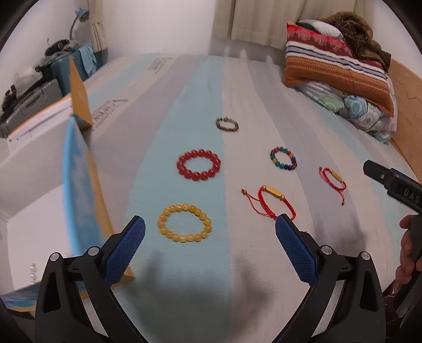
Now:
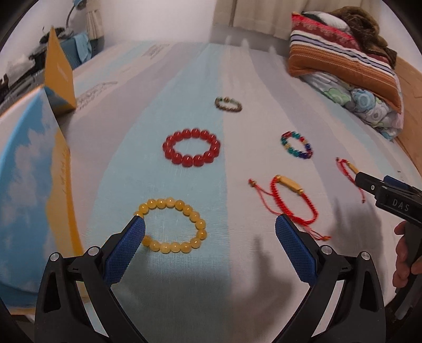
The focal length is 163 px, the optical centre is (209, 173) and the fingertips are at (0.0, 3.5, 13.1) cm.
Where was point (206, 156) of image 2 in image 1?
[210, 172]
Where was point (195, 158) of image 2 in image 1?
[201, 174]
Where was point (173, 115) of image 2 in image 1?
[182, 136]
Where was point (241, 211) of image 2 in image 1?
[236, 212]
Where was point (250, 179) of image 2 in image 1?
[243, 188]
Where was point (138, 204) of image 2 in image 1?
[163, 209]
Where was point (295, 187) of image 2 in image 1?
[277, 194]
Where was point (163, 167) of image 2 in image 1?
[178, 180]
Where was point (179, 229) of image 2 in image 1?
[192, 225]
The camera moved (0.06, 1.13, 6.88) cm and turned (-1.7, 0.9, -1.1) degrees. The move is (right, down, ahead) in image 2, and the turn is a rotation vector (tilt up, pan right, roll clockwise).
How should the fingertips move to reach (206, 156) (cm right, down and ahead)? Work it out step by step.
Same point in image 1: (210, 172)
Lens distortion: small
Corrected for the turn = (210, 172) rotated by (1.7, -0.9, 1.1) degrees = (208, 167)
Parallax in y = 167 − 156 = 11 px
Pixels from centre = 167 − 173 = -6 px
Depth = (focal length × move down − pixels from centre × move ahead) / parallax = (163 × 1.13 − (-6) × 6.88) / 11 = (184.19 − (-41.28)) / 11 = 225.47 / 11 = 20.5 cm
Right of the camera = (x − centre x) × depth / focal length = (206 − 209) × 20.5 / 163 = -0.4 cm
Down from the camera = (y − centre y) × depth / focal length = (156 − 173) × 20.5 / 163 = -2.1 cm
Offset = (right, down, depth) − fingertips = (-0.4, -2.1, 20.5) − (0.0, 3.5, 13.1) = (-0.4, -5.6, 7.4) cm
If I closed now, would that point be between the fingertips? no
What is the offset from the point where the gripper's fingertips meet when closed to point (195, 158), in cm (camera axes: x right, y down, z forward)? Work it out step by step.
Same point in image 1: (201, 174)
Lens distortion: small
Corrected for the turn = (201, 174) rotated by (1.7, -0.9, 1.1) degrees = (198, 169)
Parallax in y = 169 − 158 = 11 px
Pixels from centre = 169 − 173 = -4 px
Depth = (focal length × move down − pixels from centre × move ahead) / parallax = (163 × 1.13 − (-4) × 6.88) / 11 = (184.19 − (-27.52)) / 11 = 211.71 / 11 = 19.2 cm
Right of the camera = (x − centre x) × depth / focal length = (195 − 209) × 19.2 / 163 = -1.6 cm
Down from the camera = (y − centre y) × depth / focal length = (158 − 173) × 19.2 / 163 = -1.8 cm
Offset = (right, down, depth) − fingertips = (-1.6, -1.8, 19.2) − (0.0, 3.5, 13.1) = (-1.6, -5.3, 6.1) cm
If I closed now, would that point be between the fingertips? no
